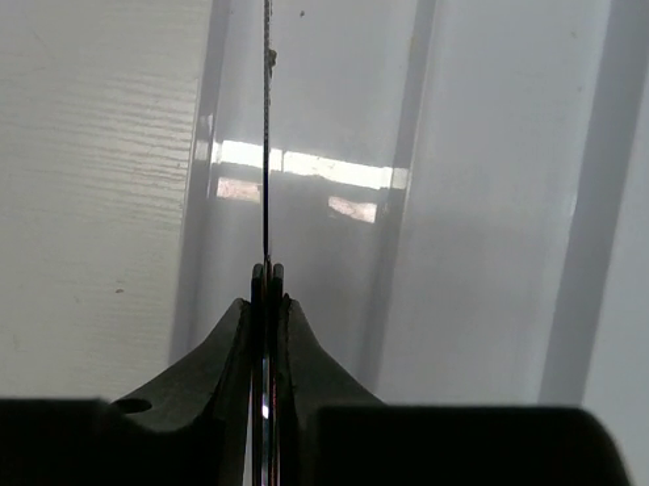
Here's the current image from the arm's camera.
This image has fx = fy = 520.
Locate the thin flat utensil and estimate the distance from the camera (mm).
(266, 89), 215 mm
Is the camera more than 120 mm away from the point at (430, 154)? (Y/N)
Y
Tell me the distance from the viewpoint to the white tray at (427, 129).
222 mm
